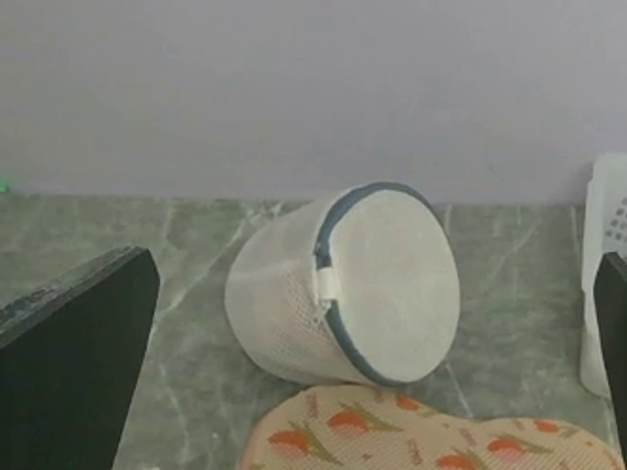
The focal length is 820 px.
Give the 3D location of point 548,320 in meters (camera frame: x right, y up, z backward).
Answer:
(0.229, -0.082, -0.773)

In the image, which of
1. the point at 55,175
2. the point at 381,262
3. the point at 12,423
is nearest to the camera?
the point at 12,423

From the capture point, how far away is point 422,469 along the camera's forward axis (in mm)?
591

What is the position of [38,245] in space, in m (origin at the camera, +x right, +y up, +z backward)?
(-0.230, -0.007, -0.722)

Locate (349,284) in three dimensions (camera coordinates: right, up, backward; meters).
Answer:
(0.028, -0.035, -0.597)

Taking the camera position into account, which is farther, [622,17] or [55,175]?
[55,175]

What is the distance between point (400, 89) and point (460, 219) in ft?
0.573

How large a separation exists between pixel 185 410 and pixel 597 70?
0.484 m

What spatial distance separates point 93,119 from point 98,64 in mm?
59

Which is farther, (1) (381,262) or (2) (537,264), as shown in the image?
(2) (537,264)

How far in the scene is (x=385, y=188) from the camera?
0.649m

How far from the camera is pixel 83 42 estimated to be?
0.660m

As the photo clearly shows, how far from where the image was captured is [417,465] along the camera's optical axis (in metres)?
0.593

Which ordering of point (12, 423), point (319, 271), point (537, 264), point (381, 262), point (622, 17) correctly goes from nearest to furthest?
point (12, 423), point (319, 271), point (381, 262), point (622, 17), point (537, 264)

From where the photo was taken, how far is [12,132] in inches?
28.27

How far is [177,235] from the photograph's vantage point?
0.758 metres

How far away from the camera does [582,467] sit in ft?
2.021

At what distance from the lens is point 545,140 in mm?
814

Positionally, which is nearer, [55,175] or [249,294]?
[249,294]

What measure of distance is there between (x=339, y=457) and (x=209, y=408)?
0.390ft

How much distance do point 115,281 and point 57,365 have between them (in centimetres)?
2.4

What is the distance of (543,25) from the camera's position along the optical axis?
0.703 metres

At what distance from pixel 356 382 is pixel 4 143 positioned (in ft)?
1.199
